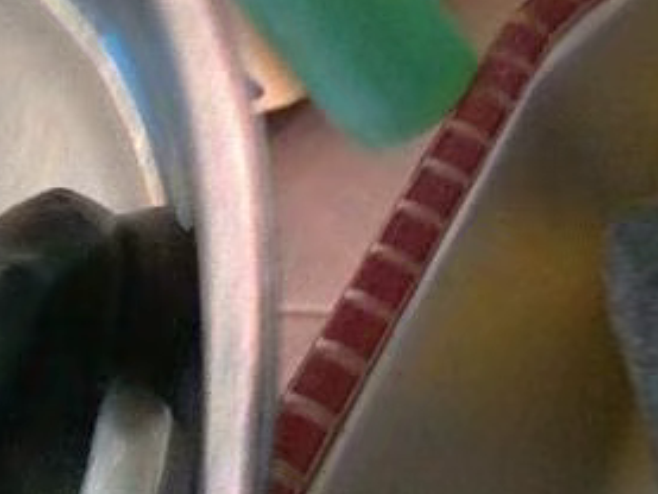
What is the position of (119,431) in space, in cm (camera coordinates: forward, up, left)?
(10.5, -2.0, 2.3)

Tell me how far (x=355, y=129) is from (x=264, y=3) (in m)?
0.062

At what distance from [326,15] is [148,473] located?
23.6cm

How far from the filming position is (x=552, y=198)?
13.50 inches

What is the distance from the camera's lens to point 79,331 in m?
0.081

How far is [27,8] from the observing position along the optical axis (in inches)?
4.91

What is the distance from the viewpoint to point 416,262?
30.6cm

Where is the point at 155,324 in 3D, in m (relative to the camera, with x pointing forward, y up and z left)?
(0.096, -0.008, 0.017)

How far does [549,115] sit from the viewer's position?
0.344 meters

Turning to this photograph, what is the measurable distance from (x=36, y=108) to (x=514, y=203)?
0.753 ft

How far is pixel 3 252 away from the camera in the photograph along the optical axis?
76mm

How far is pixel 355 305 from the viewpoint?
0.978ft

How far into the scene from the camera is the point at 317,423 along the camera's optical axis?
0.277 m

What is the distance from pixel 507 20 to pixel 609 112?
0.052 m

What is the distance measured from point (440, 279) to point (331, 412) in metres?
0.058

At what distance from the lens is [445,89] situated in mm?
339

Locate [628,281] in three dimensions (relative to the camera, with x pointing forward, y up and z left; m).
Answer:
(0.093, -0.003, -0.029)
